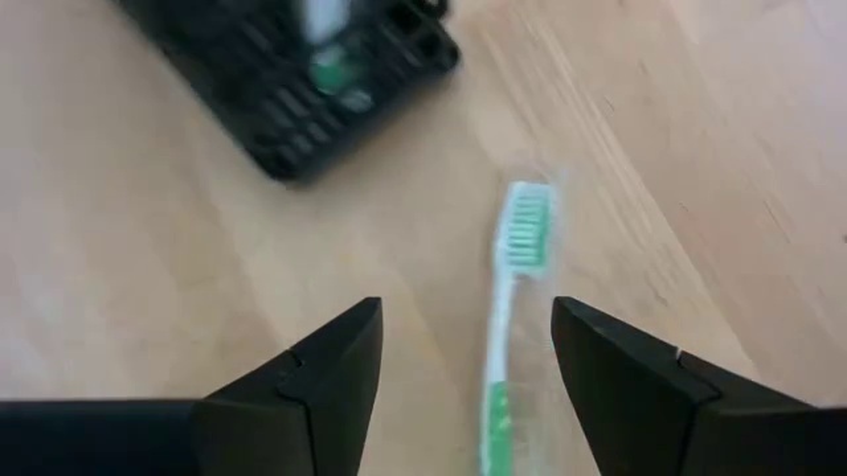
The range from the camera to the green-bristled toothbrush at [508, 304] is 0.14 metres.
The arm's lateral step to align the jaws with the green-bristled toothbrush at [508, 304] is 0.02 metres to the right.
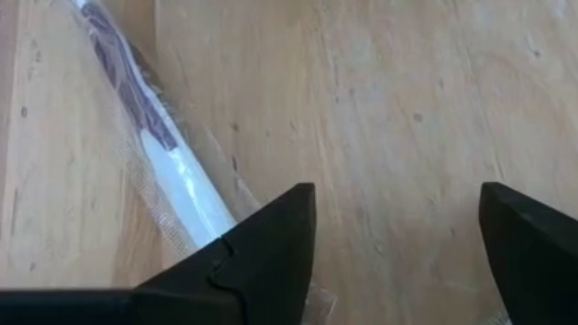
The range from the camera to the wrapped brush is 0.13 metres.
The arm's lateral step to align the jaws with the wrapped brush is 0.08 metres to the left.
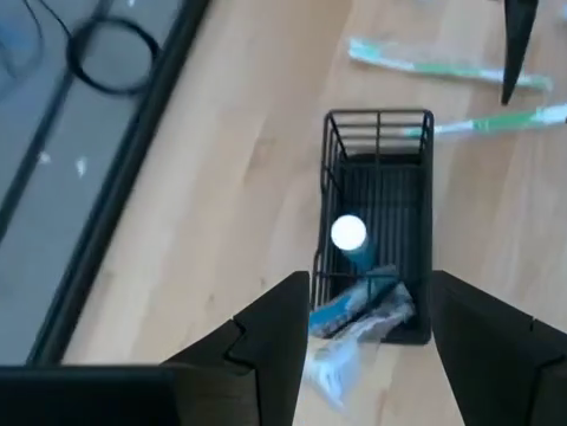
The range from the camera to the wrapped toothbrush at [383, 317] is 0.30 metres.
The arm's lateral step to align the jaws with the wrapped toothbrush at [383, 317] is 0.03 metres to the right.
